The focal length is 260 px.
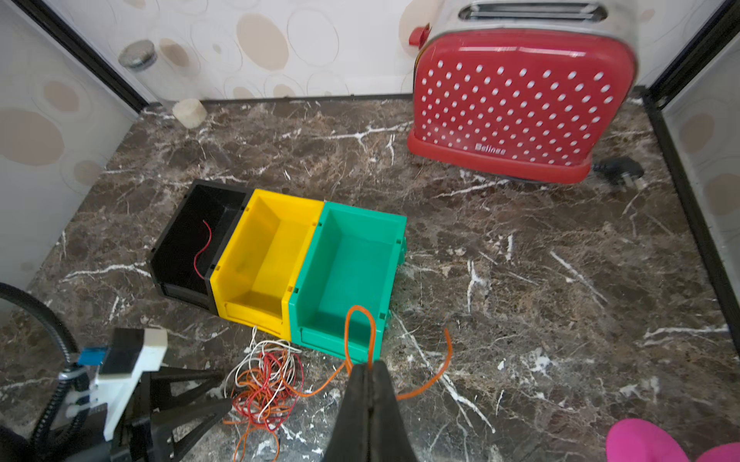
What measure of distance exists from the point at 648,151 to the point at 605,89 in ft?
0.762

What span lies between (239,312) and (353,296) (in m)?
0.161

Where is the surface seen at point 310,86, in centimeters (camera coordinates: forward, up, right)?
(60.6, 31.3, -13.6)

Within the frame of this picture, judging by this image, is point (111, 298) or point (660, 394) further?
point (111, 298)

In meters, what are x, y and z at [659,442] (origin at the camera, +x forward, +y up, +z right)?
(0.274, -0.211, 0.308)

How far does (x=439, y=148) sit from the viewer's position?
0.430m

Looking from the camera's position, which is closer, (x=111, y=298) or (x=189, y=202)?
(x=189, y=202)

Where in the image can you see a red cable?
[210, 237]

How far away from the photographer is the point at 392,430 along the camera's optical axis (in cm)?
6.5

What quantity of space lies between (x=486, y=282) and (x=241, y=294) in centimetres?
36.4

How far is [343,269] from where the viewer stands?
15.97 inches

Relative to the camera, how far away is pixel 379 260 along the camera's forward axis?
403 millimetres

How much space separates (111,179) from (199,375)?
0.519 m

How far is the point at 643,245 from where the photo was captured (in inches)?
14.01

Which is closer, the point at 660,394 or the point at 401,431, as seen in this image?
the point at 401,431

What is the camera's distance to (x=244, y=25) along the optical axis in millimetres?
512

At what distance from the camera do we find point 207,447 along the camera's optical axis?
0.341 meters

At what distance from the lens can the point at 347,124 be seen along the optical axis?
539mm
